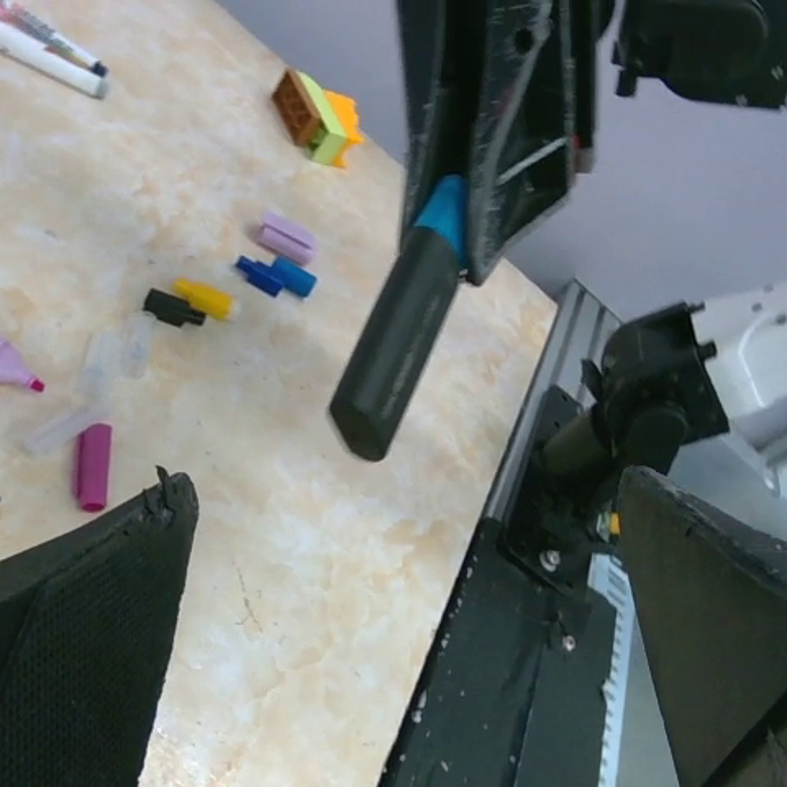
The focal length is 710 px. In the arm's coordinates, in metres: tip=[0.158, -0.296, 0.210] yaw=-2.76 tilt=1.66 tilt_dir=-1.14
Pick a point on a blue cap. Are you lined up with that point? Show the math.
Blue cap: at (295, 277)
Where the gripper would land, going straight down: (122, 761)
Offset right in the image ≈ 0.022 m
Offset up in the image ≈ 0.302 m
Image right, in the arm's axes = (cos(yaw), sin(yaw)) = (cos(-2.76), sin(-2.76)) = (-0.928, -0.372)
Image up, in the arm's axes = (-sin(yaw), cos(yaw)) = (0.372, -0.928)
Move = offset right × image right + offset up × image up = 0.022 × (-0.928, -0.372) + 0.302 × (0.372, -0.928) = (0.092, -0.288) m
Goal = tip + move = (0.158, -0.296) + (0.092, -0.288) = (0.250, -0.584) m
Distance to move = √(0.092² + (-0.288)²) = 0.302 m
Lined up (within 0.02 m)? 0.302 ≥ 0.02, so no
